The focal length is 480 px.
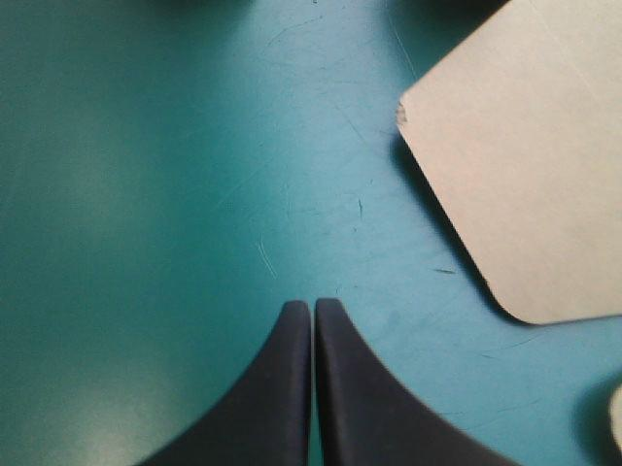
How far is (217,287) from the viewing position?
0.242 metres

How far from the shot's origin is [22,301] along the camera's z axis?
0.243m

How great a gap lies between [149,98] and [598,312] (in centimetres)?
25.7

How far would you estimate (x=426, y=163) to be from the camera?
241mm

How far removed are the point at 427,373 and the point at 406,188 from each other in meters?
0.093

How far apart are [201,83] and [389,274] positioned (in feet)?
0.515

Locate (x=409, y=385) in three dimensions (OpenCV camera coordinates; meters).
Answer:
(0.047, 0.081, 0.221)

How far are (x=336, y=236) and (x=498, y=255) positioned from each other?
0.078 meters

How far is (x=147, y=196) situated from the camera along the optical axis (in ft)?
0.861

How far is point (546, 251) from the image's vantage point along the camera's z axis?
0.712 feet

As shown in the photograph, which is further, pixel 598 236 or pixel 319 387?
pixel 598 236

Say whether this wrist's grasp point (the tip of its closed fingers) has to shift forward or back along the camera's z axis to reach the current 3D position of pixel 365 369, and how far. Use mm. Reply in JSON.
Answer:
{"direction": "back", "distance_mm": 36}

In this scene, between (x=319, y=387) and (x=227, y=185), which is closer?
(x=319, y=387)

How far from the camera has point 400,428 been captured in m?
0.066

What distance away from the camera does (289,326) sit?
100mm

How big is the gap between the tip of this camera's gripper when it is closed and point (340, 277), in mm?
122

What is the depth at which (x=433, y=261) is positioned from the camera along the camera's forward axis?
0.242m

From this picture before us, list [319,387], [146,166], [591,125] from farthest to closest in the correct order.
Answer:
[146,166], [591,125], [319,387]

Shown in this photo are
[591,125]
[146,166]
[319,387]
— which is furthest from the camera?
[146,166]

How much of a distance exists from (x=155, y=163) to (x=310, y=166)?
0.086 m

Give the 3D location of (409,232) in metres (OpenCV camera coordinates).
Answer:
(0.053, 0.012, 0.248)

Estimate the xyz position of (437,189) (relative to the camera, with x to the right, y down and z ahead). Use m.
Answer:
(0.065, -0.010, 0.240)

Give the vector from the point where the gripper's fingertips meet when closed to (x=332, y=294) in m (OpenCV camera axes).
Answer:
(0.011, 0.011, 0.118)

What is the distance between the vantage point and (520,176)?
8.52 inches

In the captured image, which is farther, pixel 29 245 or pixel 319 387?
pixel 29 245

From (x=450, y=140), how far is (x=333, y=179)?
64 millimetres

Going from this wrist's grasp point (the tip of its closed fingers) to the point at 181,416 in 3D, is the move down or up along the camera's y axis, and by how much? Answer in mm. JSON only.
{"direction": "down", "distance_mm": 63}
